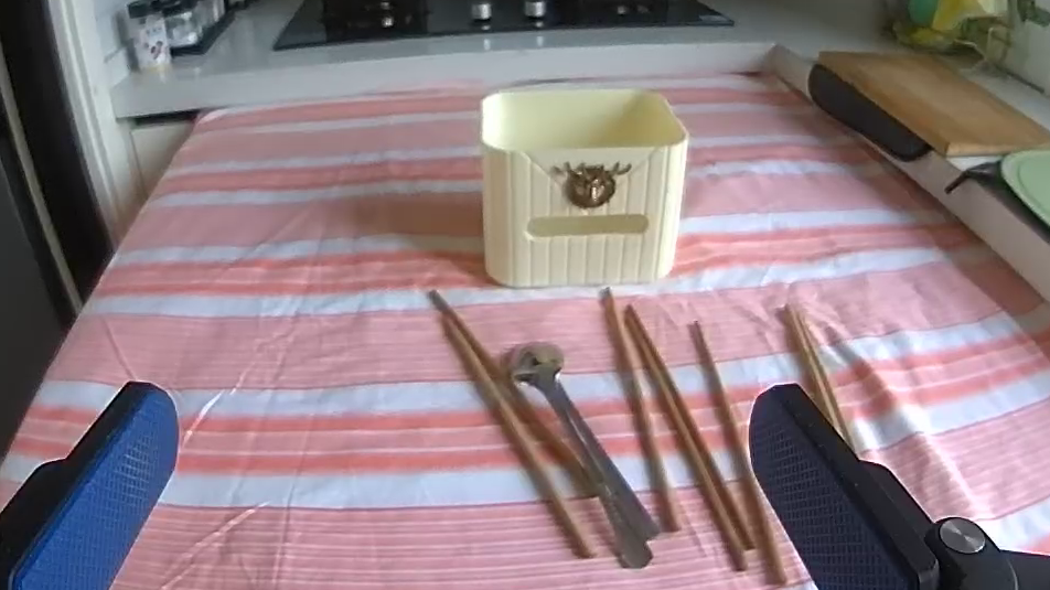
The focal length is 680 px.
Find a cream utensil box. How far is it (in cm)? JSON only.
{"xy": [586, 169], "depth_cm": 50.0}
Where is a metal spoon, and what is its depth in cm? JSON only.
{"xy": [536, 363], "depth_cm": 46.9}
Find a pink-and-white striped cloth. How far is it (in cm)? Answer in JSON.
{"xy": [346, 582], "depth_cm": 32.1}
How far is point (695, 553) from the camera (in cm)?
32.3
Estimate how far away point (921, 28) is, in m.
0.909
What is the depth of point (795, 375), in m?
0.440
